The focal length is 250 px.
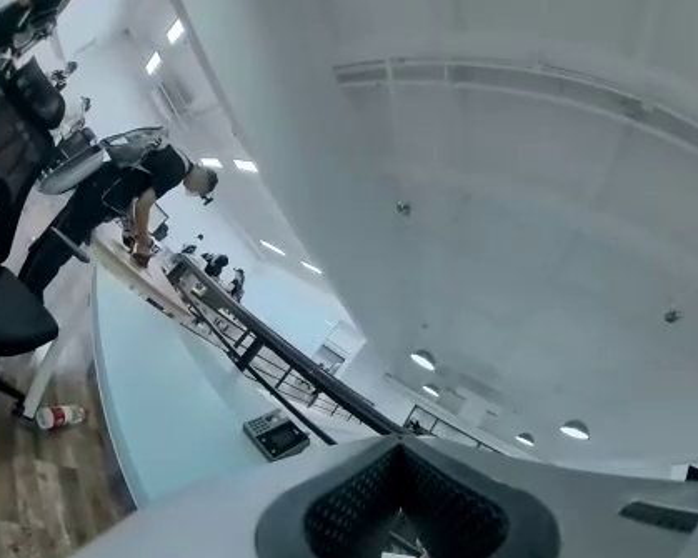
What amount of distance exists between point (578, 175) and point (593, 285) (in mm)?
1388

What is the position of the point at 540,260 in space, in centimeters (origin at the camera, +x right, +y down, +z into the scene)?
(230.1, -28.0, 252.7)

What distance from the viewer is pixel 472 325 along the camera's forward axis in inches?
161.76

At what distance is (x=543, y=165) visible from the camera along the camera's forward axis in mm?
1902

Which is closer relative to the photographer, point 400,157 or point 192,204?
point 400,157

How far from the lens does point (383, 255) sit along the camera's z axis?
444.0 cm

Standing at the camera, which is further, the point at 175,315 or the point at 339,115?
the point at 339,115

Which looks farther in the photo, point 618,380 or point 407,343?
point 407,343

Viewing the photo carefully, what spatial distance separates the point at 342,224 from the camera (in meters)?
3.611

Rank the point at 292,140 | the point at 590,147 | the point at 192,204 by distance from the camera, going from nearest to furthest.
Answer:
the point at 590,147
the point at 292,140
the point at 192,204

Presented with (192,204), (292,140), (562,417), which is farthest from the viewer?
(192,204)

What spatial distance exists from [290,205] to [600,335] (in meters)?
4.412

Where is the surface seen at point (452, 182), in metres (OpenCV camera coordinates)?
(1.180, -1.181, 2.765)

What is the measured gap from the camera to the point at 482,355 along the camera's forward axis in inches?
174.13

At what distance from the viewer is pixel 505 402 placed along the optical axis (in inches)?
189.03

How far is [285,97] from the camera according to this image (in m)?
2.301

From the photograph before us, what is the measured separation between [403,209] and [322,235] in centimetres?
126.2

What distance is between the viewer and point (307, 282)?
23.860ft

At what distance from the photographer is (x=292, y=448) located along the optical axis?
0.593 meters

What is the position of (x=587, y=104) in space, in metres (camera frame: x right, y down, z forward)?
(1.643, -1.386, 1.169)

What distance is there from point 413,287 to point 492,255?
70.69 inches

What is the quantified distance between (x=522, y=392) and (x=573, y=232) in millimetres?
3866

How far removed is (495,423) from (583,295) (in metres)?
4.791
